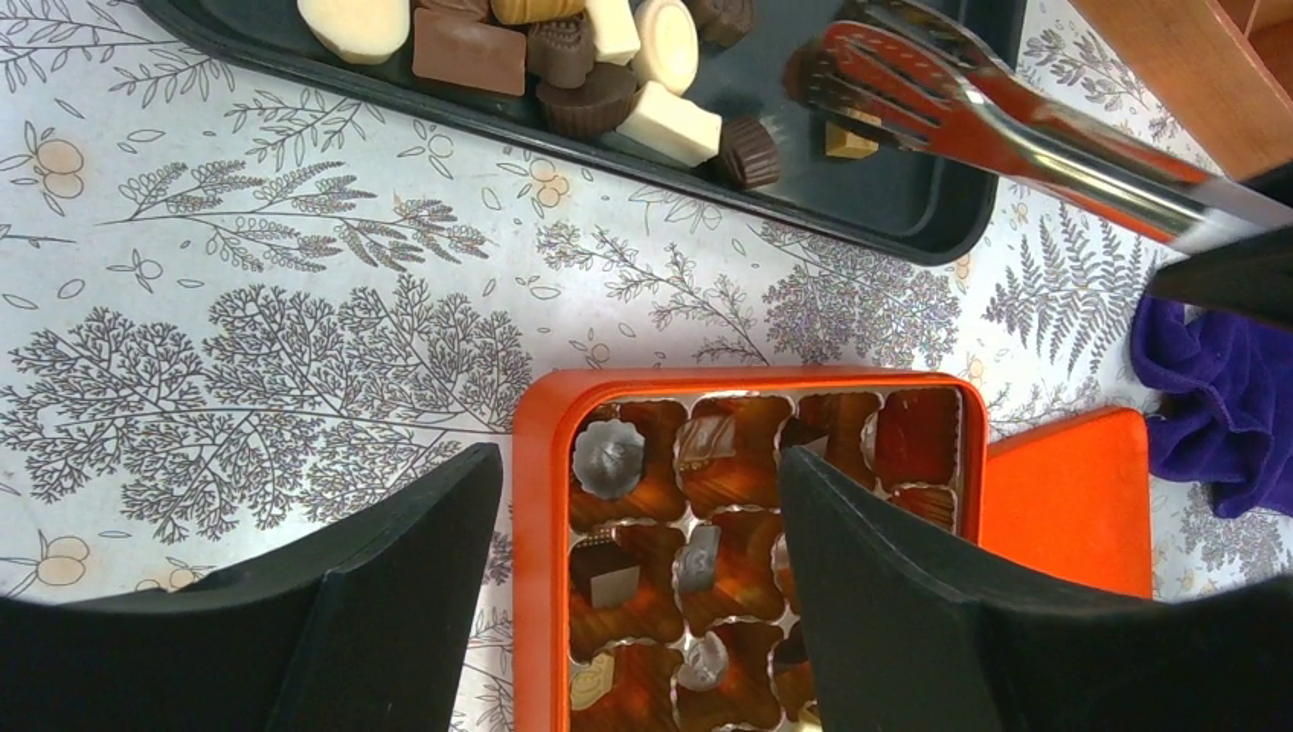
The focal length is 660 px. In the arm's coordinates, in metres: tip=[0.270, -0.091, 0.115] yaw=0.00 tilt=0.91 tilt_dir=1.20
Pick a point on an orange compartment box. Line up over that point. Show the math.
Orange compartment box: pixel (850, 412)
Spot straight below the gripper: (566, 426)
Offset right in the picture ≈ 0.126 m
Offset up in the picture ≈ -0.003 m
Picture right, in the arm's axes = (cos(yaw), sin(yaw)) = (cos(0.00), sin(0.00)) = (1.000, 0.000)
Picture up, in the arm's axes = (-sin(yaw), cos(yaw)) = (0.000, 1.000)
Move = offset right * picture right + offset up * picture up = 0.126 * (1.000, 0.000) + (-0.003) * (0.000, 1.000) = (0.126, -0.003) m
Target = tip + move = (0.270, -0.091) + (0.126, -0.003) = (0.396, -0.094) m
Length of the move = sqrt(0.126^2 + (-0.003)^2) = 0.126 m
Already lined up (within 0.02 m)? 0.126 >= 0.02, so no
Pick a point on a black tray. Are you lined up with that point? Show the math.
Black tray: pixel (904, 202)
Spot straight below the gripper: (566, 426)
Offset right in the picture ≈ 0.186 m
Offset up in the picture ≈ 0.094 m
Picture right, in the arm's axes = (cos(yaw), sin(yaw)) = (cos(0.00), sin(0.00)) = (1.000, 0.000)
Picture up, in the arm's axes = (-sin(yaw), cos(yaw)) = (0.000, 1.000)
Move = offset right * picture right + offset up * picture up = 0.186 * (1.000, 0.000) + 0.094 * (0.000, 1.000) = (0.186, 0.094) m
Target = tip + move = (0.270, -0.091) + (0.186, 0.094) = (0.456, 0.003) m
Length of the move = sqrt(0.186^2 + 0.094^2) = 0.208 m
Lined up (within 0.02 m)? 0.208 >= 0.02, so no
